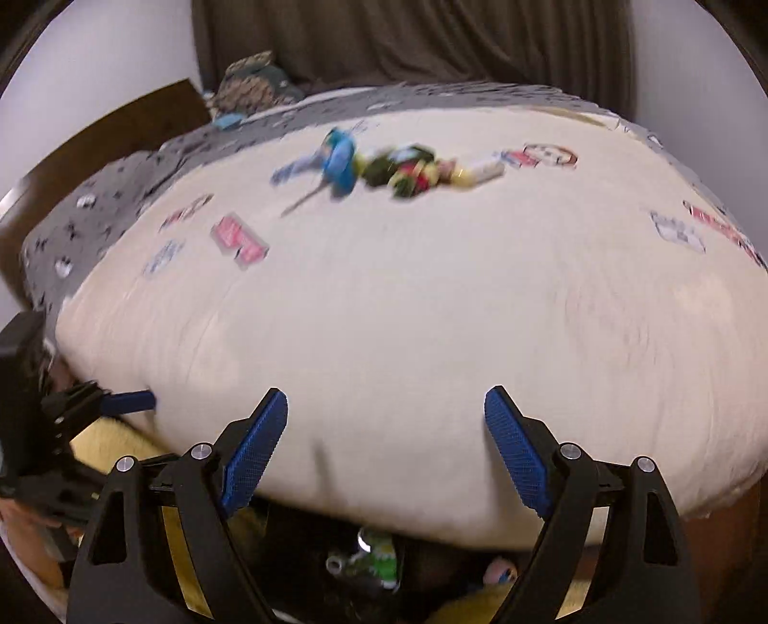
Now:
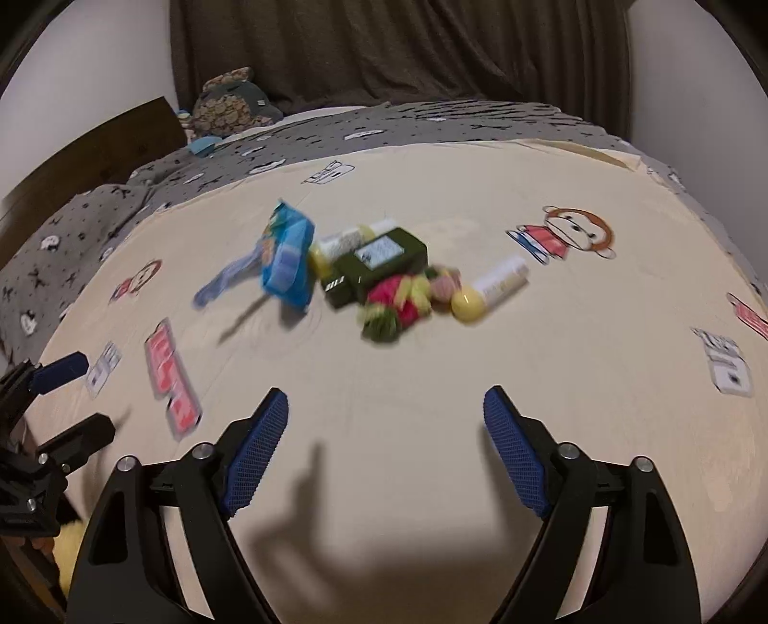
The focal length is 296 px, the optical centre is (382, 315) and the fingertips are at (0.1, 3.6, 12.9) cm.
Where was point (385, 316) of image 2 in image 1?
[407, 179]
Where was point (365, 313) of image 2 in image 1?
[394, 179]
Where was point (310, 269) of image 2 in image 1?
[354, 167]
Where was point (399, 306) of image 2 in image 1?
[416, 174]
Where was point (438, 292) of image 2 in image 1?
[441, 171]
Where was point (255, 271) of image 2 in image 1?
[316, 166]
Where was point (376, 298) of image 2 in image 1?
[401, 169]
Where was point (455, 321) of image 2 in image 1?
[454, 190]
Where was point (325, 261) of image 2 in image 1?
[364, 163]
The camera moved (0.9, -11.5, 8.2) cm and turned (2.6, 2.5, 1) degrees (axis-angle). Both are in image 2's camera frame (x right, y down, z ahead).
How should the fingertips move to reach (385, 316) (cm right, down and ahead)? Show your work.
In image 1: (407, 179)
Lens distortion: too large to triangulate
Depth ≈ 18.2 cm
Right of the camera = (x − centre x) × depth ÷ focal length = (385 − 382) × 18.2 ÷ 296 = 0.2 cm
Down from the camera = (y − centre y) × depth ÷ focal length = (316 − 315) × 18.2 ÷ 296 = 0.1 cm
Offset = (right, down, depth) − fingertips = (0.2, 0.1, 18.2) − (0.1, 3.6, 12.9) = (0.1, -3.5, 5.3) cm
Between the fingers? no
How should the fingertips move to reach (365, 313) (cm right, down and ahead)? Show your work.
In image 1: (394, 179)
Lens distortion: too large to triangulate
Depth ≈ 18.8 cm
Right of the camera = (x − centre x) × depth ÷ focal length = (365 − 382) × 18.8 ÷ 296 = -1.1 cm
Down from the camera = (y − centre y) × depth ÷ focal length = (313 − 315) × 18.8 ÷ 296 = -0.1 cm
Offset = (right, down, depth) − fingertips = (-1.1, -0.1, 18.8) − (0.1, 3.6, 12.9) = (-1.2, -3.7, 5.9) cm
Between the fingers? no
